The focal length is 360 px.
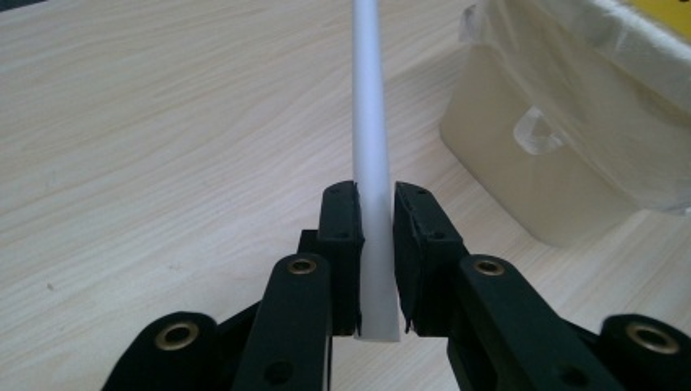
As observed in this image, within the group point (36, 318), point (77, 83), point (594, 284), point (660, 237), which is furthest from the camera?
point (77, 83)

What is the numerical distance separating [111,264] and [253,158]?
0.116 metres

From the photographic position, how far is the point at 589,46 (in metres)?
0.160

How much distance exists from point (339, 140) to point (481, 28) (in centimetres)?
12.8

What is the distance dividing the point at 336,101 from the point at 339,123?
0.96 inches

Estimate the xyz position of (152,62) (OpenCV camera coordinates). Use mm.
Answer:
(-173, -119, 315)

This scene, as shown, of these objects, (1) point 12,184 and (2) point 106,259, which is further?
(1) point 12,184

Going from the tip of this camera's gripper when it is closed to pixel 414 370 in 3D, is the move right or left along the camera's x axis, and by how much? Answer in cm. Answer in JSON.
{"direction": "right", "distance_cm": 3.1}

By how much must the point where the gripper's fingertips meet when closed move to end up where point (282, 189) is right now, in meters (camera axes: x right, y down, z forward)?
(-0.056, -0.012, 0.146)

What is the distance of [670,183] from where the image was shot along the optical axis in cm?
16.4

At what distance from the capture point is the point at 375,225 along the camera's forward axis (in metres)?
0.108

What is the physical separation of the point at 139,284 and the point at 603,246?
0.320 meters

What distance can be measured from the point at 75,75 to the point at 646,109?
394 mm

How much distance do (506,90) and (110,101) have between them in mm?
300

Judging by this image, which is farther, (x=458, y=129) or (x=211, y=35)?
(x=211, y=35)

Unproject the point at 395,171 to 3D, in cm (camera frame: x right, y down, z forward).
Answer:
(3.9, -1.9, 27.7)

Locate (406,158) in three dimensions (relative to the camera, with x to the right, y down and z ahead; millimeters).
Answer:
(49, -30, 284)

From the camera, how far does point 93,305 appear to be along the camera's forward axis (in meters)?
0.209

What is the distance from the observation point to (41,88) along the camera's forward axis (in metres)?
0.289

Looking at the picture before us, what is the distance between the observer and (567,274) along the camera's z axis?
0.803 ft

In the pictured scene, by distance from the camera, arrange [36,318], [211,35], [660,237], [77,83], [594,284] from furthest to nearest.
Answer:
[211,35] > [77,83] > [660,237] > [594,284] > [36,318]

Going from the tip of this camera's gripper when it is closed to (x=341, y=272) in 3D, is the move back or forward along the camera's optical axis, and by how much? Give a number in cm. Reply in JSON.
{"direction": "back", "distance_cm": 3.5}

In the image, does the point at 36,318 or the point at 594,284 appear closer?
the point at 36,318

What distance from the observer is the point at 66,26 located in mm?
329

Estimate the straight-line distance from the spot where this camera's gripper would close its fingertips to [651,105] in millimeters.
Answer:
134

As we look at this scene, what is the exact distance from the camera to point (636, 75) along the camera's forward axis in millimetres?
149

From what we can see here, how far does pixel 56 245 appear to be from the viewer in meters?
0.225
